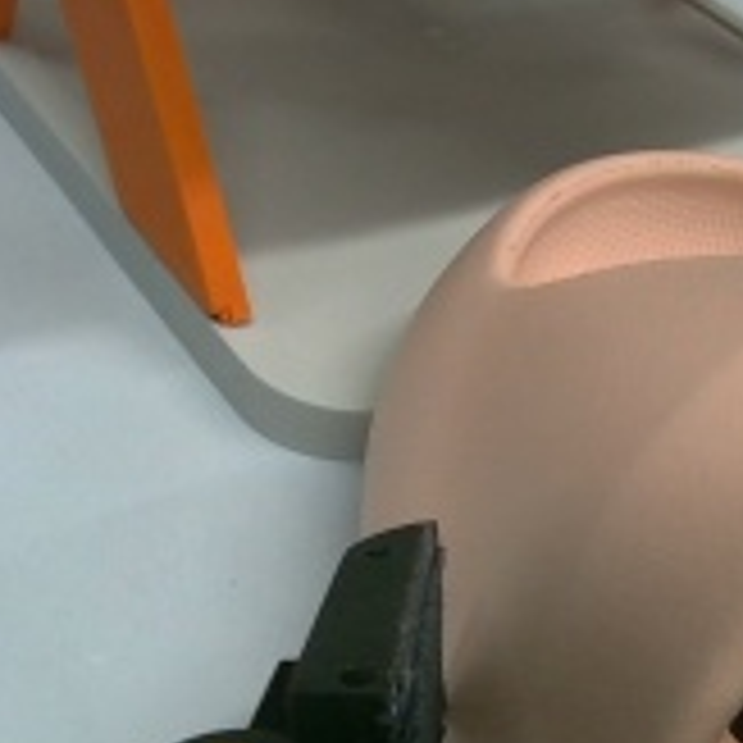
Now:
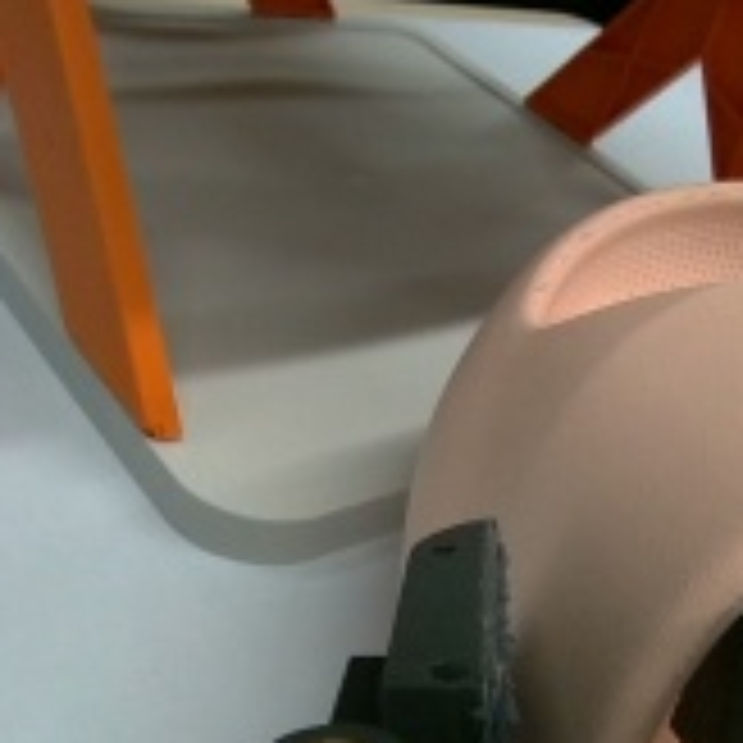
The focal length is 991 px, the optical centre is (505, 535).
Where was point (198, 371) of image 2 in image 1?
[269, 246]
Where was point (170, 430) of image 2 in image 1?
[239, 314]
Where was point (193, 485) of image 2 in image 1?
[267, 374]
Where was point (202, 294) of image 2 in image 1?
[269, 161]
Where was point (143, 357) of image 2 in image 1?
[205, 235]
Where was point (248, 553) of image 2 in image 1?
[331, 449]
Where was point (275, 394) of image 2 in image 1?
[354, 270]
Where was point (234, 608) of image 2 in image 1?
[319, 511]
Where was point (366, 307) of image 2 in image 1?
[451, 172]
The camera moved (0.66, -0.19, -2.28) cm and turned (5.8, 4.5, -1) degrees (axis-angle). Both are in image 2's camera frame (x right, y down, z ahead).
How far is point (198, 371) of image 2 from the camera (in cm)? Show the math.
Match in image 1: (269, 246)
Lens distortion: small
Without the rotation = (269, 246) rotated by (-5.8, -4.5, 1) degrees = (196, 342)
Disparity in y = 342 - 371 = -29 px
Pixels from centre = 342 - 535 = -193 px
Depth = (focal length * move down - pixels from centre * move ahead) / disparity = (991 * (-0.19) - (-193) * (-2.28)) / (-29) = (-188.29 - 440.04) / (-29) = -628.33 / (-29) = 21.7 cm
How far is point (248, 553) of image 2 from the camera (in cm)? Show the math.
Match in image 1: (331, 449)
Lens distortion: small
Without the rotation = (331, 449) rotated by (-5.8, -4.5, 1) degrees = (251, 545)
Disparity in y = 545 - 553 = -8 px, too small to triangulate
Depth by eye ~ 19.1 cm
